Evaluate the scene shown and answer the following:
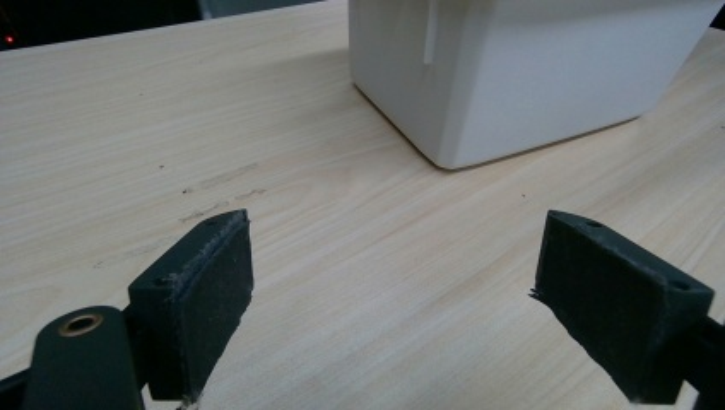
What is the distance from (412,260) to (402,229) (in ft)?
0.075

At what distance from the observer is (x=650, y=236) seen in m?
0.219

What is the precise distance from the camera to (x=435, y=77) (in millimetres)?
217

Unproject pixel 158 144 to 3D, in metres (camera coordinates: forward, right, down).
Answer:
(0.272, -0.151, -0.045)

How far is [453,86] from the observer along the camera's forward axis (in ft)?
0.677

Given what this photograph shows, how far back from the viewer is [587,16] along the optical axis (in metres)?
0.204

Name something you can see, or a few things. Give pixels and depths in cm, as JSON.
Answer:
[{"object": "box", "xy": [515, 77], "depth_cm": 21.3}]

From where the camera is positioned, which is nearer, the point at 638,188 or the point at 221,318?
the point at 221,318

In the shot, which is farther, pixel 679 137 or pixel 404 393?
pixel 679 137

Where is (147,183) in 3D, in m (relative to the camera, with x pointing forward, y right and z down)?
(0.241, -0.141, -0.014)

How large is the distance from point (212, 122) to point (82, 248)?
0.437 ft

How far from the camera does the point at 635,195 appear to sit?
0.244 m

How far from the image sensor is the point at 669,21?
23.7 centimetres

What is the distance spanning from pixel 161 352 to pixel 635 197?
282mm

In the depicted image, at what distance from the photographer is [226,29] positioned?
0.434m

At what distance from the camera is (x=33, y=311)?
0.577ft

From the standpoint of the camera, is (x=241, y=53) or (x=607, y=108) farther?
(x=241, y=53)

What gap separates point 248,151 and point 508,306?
7.79 inches
